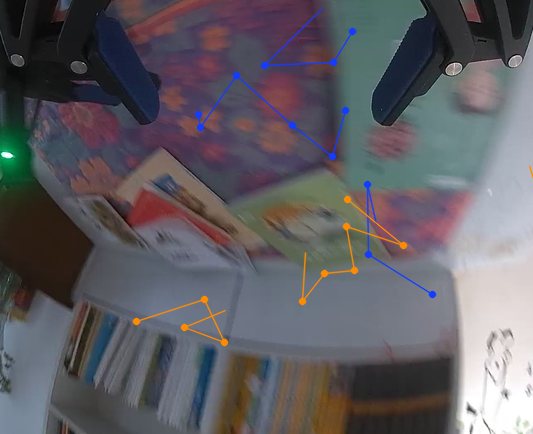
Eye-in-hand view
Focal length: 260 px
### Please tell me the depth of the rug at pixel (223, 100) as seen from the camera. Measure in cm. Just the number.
24.1

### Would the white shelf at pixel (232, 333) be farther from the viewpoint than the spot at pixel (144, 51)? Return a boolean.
True

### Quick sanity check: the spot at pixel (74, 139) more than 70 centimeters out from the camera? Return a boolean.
False

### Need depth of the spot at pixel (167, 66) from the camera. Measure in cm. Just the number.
21.5

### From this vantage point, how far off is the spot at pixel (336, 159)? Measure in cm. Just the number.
27.6

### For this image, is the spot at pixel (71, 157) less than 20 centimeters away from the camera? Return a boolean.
False

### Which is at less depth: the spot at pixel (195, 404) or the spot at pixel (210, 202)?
spot at pixel (210, 202)

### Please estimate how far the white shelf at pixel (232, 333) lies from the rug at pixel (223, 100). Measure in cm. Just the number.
44.2

